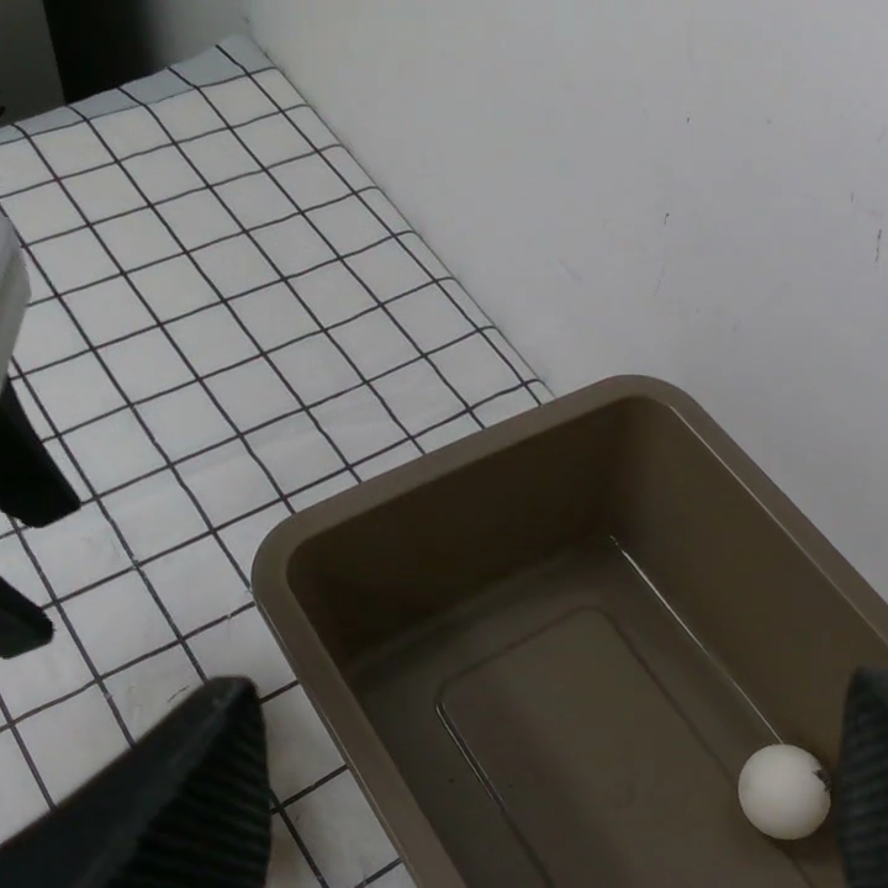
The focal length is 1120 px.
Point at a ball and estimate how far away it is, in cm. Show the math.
Pixel: (783, 791)
Opposite edges: (783, 744), (783, 839)
Size in the image = 839 - 744 = 95 px
Actual size ≈ 4.0 cm
Depth = focal length * actual size / size in the image = 1120 * 4.0 / 95 = 47.2 cm
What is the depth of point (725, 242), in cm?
48.9
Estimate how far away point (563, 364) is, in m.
0.646
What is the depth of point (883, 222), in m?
0.413
